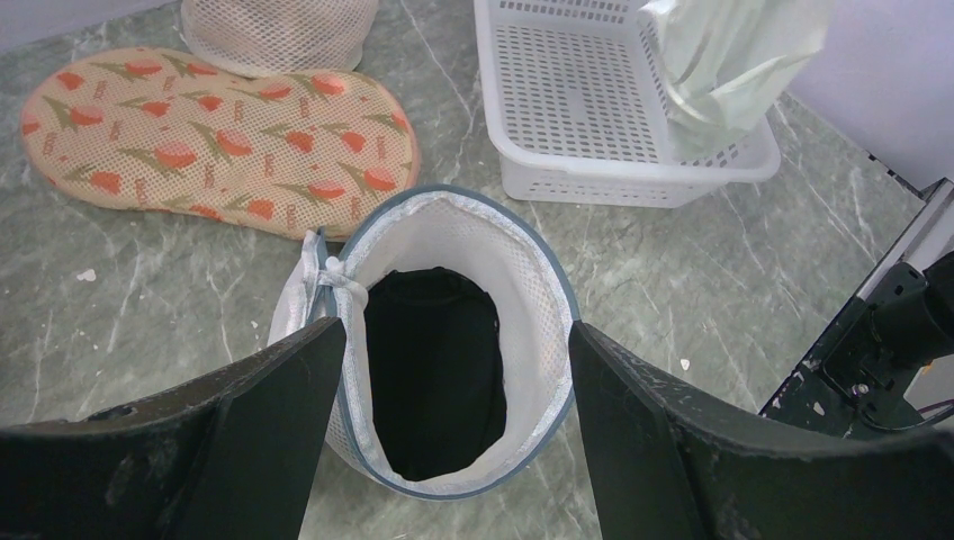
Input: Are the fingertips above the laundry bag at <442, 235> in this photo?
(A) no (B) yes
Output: (A) no
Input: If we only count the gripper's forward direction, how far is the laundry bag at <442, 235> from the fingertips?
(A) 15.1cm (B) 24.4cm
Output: (A) 15.1cm
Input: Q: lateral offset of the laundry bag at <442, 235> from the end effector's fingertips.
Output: 1.8cm to the left
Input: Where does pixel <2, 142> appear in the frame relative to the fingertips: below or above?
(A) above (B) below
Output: (A) above
